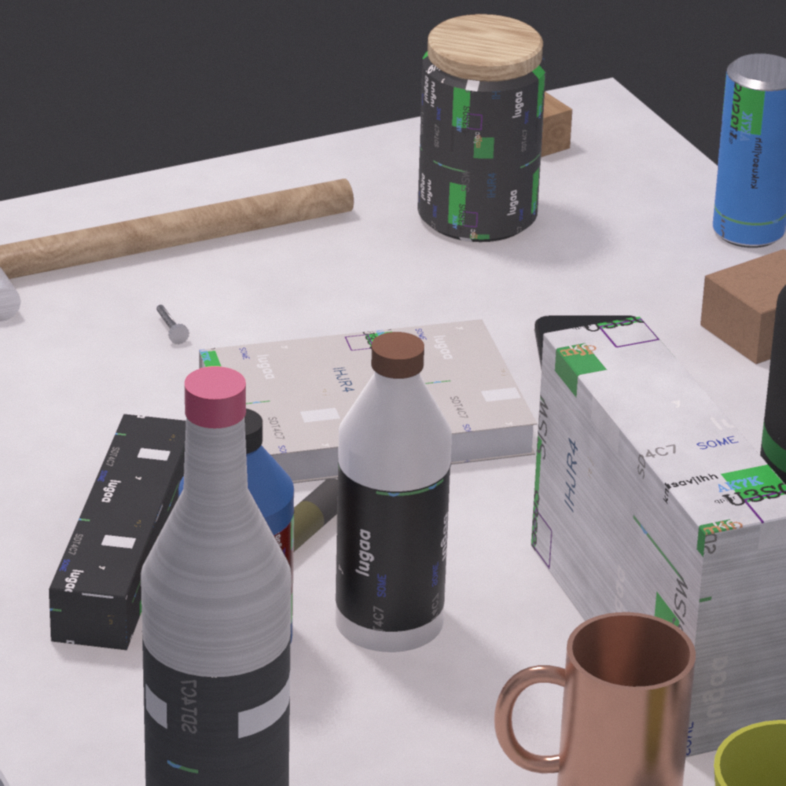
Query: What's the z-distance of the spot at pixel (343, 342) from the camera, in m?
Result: 2.07 metres
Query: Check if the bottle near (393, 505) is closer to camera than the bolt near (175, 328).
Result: yes
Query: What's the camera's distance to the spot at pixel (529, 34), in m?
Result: 2.20 metres
